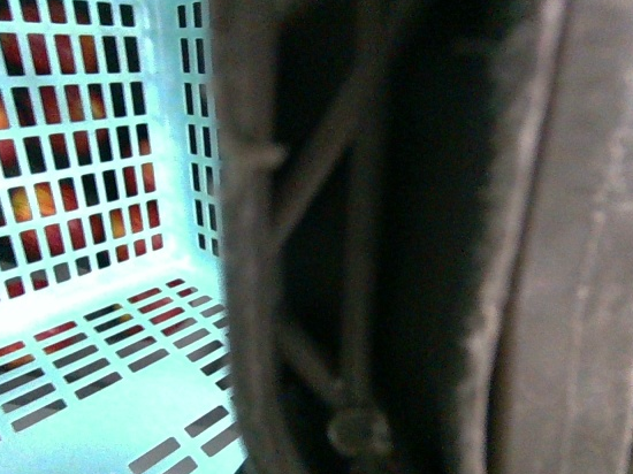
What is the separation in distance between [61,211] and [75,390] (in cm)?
10.9

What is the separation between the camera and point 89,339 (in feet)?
0.94

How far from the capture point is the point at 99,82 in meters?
0.28

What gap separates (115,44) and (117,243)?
129 mm

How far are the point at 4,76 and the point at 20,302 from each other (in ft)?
0.44

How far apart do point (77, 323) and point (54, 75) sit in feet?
0.50

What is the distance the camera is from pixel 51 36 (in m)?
0.26

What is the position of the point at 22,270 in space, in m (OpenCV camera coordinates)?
(-0.180, 0.021, 0.284)

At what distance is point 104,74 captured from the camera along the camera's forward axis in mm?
282

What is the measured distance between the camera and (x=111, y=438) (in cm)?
23.0

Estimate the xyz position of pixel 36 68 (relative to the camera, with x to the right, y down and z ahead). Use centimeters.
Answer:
(-15.3, -9.2, 25.5)

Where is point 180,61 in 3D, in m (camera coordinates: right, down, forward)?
(-0.086, -0.111, 0.294)

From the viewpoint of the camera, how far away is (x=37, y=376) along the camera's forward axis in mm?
260

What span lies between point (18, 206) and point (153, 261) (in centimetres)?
9.9

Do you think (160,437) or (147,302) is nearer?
(160,437)

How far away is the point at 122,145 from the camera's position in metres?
0.30

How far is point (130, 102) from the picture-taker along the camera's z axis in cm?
29.9

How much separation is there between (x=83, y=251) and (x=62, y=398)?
0.327 feet

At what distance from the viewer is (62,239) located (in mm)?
295

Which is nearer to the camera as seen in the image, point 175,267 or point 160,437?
point 160,437
